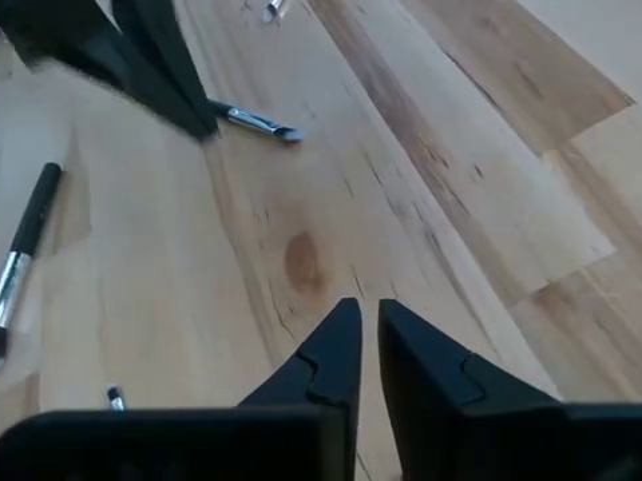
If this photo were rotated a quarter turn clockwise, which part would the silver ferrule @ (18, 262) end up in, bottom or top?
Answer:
Top.
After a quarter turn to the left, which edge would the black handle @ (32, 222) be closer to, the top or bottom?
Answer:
Bottom.
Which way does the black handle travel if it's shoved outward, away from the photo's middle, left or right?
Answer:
Left.
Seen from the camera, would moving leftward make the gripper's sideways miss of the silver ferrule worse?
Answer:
No.
